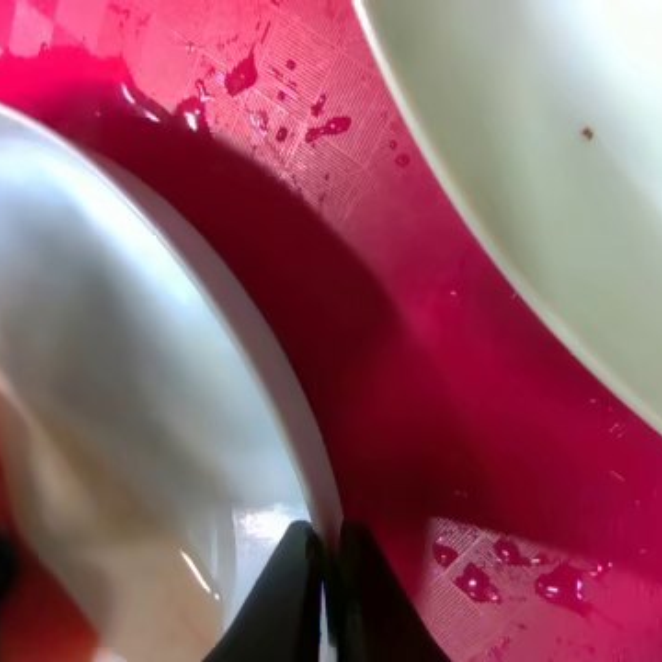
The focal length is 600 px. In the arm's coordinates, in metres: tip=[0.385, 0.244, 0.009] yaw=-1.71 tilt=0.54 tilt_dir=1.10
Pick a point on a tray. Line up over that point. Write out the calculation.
Tray: pixel (482, 458)
Going straight down, the gripper lands at: (373, 499)
Offset right in the image ~ 0.019 m
Offset up in the image ~ 0.014 m
Image right, in the arm's axes = (cos(yaw), sin(yaw)) = (cos(-1.71), sin(-1.71)) = (-0.139, -0.990)
Image up, in the arm's axes = (-sin(yaw), cos(yaw)) = (0.990, -0.139)
Move = offset right * image right + offset up * image up = 0.019 * (-0.139, -0.990) + 0.014 * (0.990, -0.139) = (0.011, -0.021) m
Goal = tip + move = (0.385, 0.244) + (0.011, -0.021) = (0.396, 0.223) m
Distance to move = sqrt(0.011**2 + (-0.021)**2) = 0.024 m
Lined up before the move (within 0.02 m)? 0.024 >= 0.02, so no
